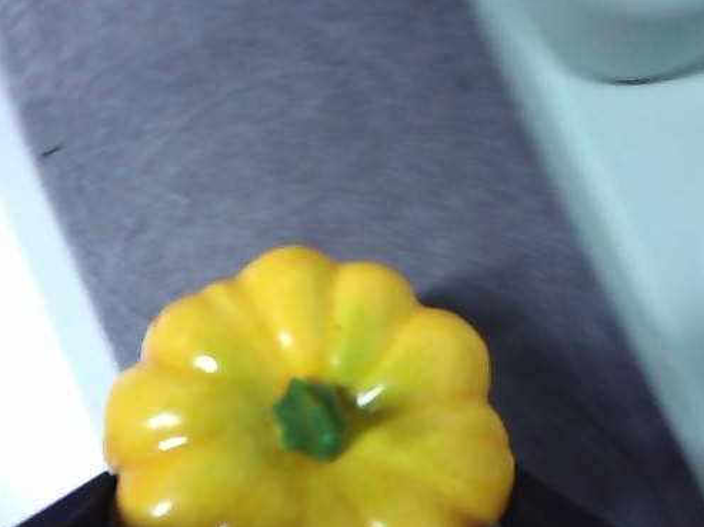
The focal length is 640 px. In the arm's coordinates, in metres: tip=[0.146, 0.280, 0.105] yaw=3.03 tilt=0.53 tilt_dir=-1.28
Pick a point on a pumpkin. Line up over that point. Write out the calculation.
Pumpkin: pixel (310, 450)
Spot straight below the gripper: (312, 491)
Offset right in the image ≈ 0.005 m
Offset up in the image ≈ 0.009 m
Image right, in the arm's axes = (cos(yaw), sin(yaw)) = (cos(3.03), sin(3.03)) = (-0.994, 0.111)
Image up, in the arm's axes = (-sin(yaw), cos(yaw)) = (-0.111, -0.994)
Move = offset right × image right + offset up × image up = 0.005 × (-0.994, 0.111) + 0.009 × (-0.111, -0.994) = (-0.006, -0.008) m
Goal = tip + move = (0.146, 0.280) + (-0.006, -0.008) = (0.140, 0.272) m
Length of the move = √((-0.006)² + (-0.008)²) = 0.010 m
Lined up to begin with (within 0.02 m)? 0.010 < 0.02, so yes
